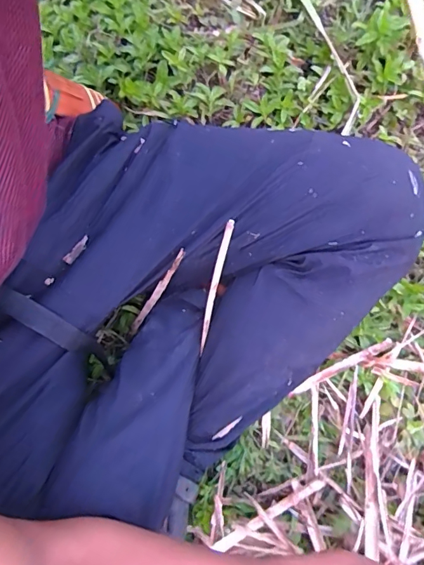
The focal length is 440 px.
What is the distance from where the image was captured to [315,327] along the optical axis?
0.420 metres

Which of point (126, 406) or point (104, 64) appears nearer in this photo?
point (126, 406)

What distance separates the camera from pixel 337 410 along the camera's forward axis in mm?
561

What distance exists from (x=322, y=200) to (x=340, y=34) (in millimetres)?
348

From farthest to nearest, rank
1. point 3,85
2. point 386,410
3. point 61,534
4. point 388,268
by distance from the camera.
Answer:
1. point 386,410
2. point 388,268
3. point 61,534
4. point 3,85

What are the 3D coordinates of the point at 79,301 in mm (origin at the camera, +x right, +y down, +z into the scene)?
(-133, 19, 440)

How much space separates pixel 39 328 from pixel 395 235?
1.130 ft

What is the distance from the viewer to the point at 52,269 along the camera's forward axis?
44.6 cm

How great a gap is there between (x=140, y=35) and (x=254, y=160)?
32.0 centimetres

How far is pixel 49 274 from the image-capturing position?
1.472 ft

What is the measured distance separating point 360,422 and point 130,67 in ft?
1.874

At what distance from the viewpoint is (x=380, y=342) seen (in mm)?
557

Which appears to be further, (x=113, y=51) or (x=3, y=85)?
(x=113, y=51)

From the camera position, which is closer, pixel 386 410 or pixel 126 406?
pixel 126 406

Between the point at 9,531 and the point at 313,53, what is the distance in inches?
25.51

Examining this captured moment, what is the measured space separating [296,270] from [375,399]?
0.244 m

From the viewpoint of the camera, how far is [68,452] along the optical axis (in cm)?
42.7

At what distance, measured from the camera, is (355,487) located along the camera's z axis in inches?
21.19

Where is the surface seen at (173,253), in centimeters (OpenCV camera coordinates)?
(-4.0, -3.0, 45.2)

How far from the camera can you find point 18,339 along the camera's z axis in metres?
0.437

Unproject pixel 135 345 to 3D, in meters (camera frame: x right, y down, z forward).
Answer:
(-0.086, 0.071, 0.490)

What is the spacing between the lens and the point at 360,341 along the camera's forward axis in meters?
0.573

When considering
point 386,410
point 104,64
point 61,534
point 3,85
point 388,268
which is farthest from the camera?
point 104,64
